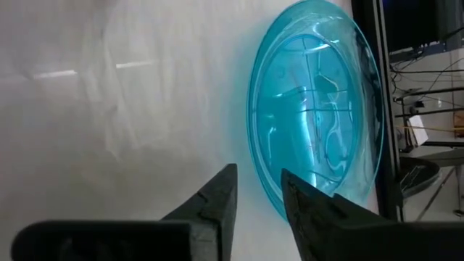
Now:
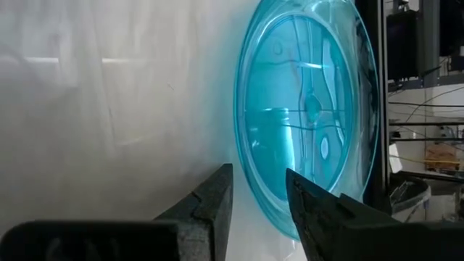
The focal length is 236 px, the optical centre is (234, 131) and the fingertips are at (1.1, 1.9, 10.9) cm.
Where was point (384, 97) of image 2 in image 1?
[388, 92]
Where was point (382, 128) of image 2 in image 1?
[388, 123]
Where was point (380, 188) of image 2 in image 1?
[391, 176]
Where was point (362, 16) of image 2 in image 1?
[360, 21]
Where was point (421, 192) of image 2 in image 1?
[433, 175]
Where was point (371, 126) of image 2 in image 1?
[376, 125]
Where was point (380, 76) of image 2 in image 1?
[382, 74]
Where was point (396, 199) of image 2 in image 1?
[407, 184]
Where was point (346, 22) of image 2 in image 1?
[345, 36]
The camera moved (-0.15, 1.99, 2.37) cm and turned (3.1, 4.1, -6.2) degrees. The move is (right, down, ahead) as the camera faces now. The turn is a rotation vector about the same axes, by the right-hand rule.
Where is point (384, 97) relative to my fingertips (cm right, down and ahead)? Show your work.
In image 1: (388, 92)
Lens distortion: small
Corrected for the turn = (388, 92) rotated by (-3.1, -4.1, 6.2) degrees = (367, 121)
Disparity in y = 121 - 97 = 24 px
Pixels from centre = 121 - 131 = -10 px
Depth = (focal length * move down - pixels from centre * move ahead) / disparity = (236 * 1.99 - (-10) * 2.37) / 24 = (469.64 - (-23.7)) / 24 = 493.34 / 24 = 20.6 cm
Right of the camera ~ 13.3 cm
Down from the camera ~ -3.0 cm
From the fingertips = (right, down, depth) - fingertips = (13.3, -3.0, 20.6) - (1.1, 1.9, 10.9) = (12.2, -4.9, 9.7) cm
Between the fingers? no
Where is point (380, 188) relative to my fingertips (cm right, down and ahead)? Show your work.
In image 1: (391, 176)
Lens distortion: small
Corrected for the turn = (391, 176) rotated by (-3.1, -4.1, 6.2) degrees = (363, 203)
Disparity in x = 363 - 380 = -17 px
Pixels from centre = 363 - 234 = 129 px
Depth = (focal length * move right - pixels from centre * move ahead) / disparity = (236 * (-0.15) - 129 * 2.37) / (-17) = (-35.4 - 305.73) / (-17) = -341.13 / (-17) = 20.1 cm
Right of the camera ~ 12.7 cm
Down from the camera ~ 5.0 cm
From the fingertips = (right, down, depth) - fingertips = (12.7, 5.0, 20.1) - (1.1, 1.9, 10.9) = (11.6, 3.1, 9.2) cm
Between the fingers? no
